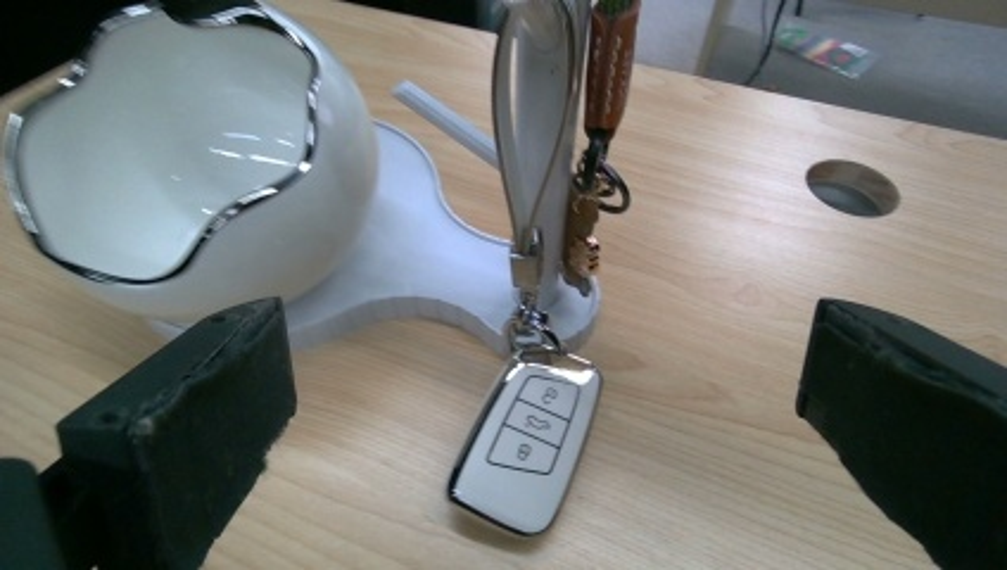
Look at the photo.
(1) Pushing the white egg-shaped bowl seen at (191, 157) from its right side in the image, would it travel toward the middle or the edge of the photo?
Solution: The edge.
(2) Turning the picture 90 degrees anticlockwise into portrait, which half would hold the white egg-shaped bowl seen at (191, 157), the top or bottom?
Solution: Bottom.
